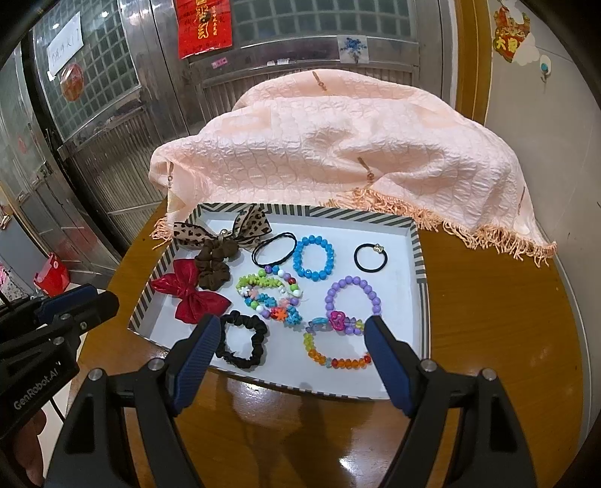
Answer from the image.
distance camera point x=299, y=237 Around 32 cm.
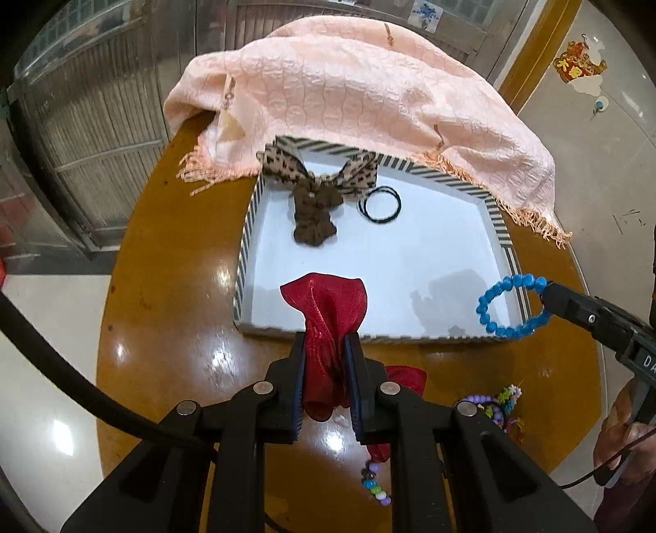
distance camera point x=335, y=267 Around 25 cm.
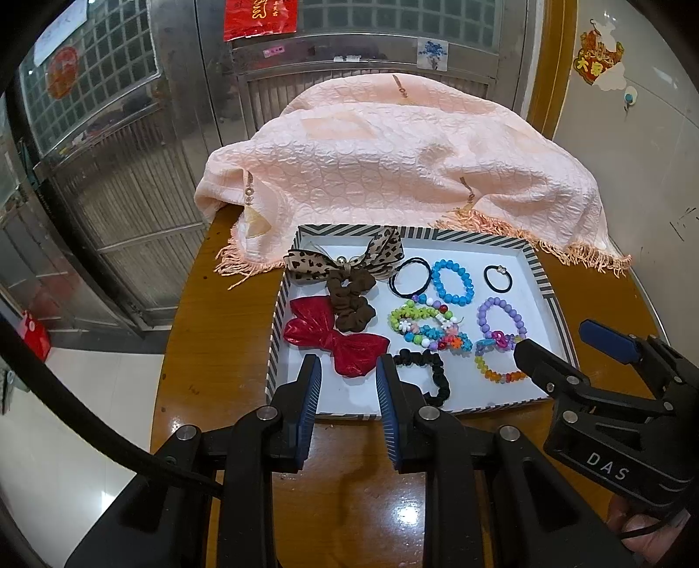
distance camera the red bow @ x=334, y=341 Around 25 cm.
